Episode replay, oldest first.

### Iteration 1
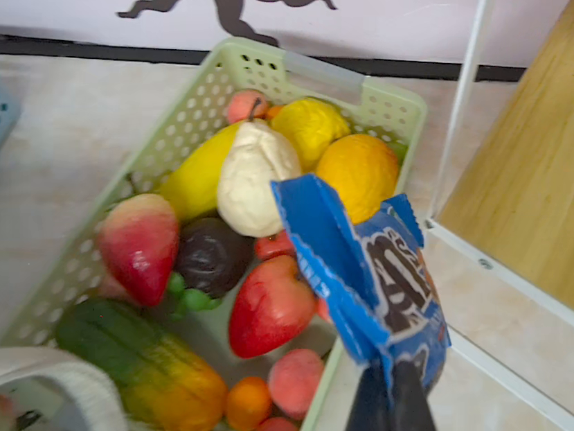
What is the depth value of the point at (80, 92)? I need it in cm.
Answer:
55
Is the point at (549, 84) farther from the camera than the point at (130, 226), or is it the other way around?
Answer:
point at (130, 226)
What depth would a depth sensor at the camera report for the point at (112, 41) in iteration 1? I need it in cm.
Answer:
60
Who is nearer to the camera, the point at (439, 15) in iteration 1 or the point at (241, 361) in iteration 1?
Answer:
point at (241, 361) in iteration 1

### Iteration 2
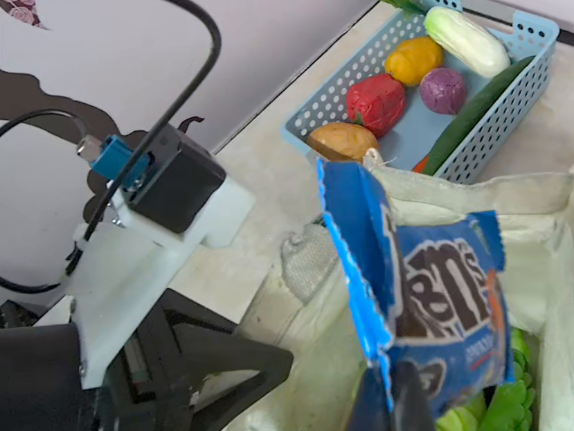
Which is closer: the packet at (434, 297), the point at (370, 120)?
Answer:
packet at (434, 297)
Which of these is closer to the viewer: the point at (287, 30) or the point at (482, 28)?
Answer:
point at (482, 28)

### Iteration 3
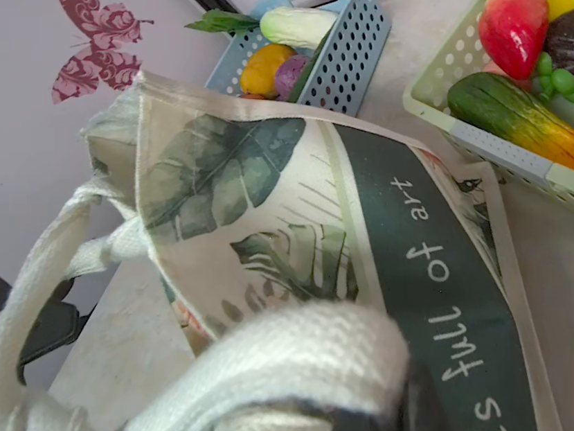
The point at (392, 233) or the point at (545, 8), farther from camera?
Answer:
point at (545, 8)

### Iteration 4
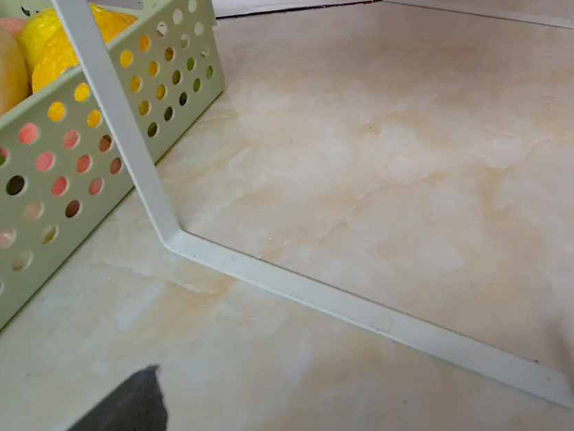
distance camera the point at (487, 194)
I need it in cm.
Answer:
24
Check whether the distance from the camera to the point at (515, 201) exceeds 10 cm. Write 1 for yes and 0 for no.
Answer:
1
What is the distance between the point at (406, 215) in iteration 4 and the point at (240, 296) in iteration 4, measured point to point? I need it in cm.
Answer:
9
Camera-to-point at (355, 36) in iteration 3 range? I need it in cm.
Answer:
50
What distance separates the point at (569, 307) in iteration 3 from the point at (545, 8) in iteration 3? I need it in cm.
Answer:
20
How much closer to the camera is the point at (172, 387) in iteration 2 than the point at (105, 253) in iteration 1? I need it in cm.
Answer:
16
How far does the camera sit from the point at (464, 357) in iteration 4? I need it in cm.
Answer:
19
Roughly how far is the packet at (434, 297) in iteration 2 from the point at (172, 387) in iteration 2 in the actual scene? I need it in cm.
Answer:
14
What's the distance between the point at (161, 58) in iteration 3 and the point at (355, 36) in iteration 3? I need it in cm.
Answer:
42
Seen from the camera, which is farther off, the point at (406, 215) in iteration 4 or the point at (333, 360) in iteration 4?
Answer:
point at (406, 215) in iteration 4
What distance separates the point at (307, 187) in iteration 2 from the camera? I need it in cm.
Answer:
61
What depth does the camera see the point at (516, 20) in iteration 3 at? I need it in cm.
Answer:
29
